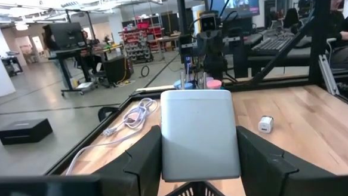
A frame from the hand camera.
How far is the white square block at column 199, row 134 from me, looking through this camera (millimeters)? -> 90 millimeters
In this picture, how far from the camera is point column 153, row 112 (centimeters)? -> 68.0 centimeters
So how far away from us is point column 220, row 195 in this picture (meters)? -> 0.256 meters
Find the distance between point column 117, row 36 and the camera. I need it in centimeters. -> 511.8 centimeters
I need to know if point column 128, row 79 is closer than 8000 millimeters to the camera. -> yep
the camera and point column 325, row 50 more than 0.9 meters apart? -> nope
